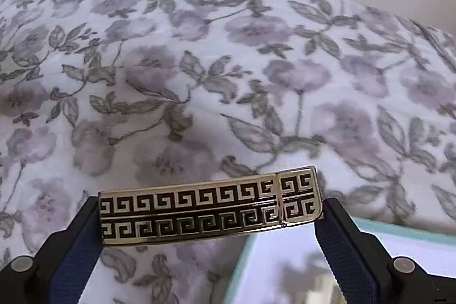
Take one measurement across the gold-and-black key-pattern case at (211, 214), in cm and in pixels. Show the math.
True size ≈ 1.9 cm
Edges: (207, 182), (214, 238)
Apparent size = √((214 − 207)² + (238 − 182)²) = 56 px
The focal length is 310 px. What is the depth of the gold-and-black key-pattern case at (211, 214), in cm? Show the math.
Depth = focal length × true size / apparent size = 310 × 1.9 / 56 = 10.5 cm
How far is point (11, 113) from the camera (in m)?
0.314
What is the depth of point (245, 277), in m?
0.208
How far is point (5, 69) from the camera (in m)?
0.362
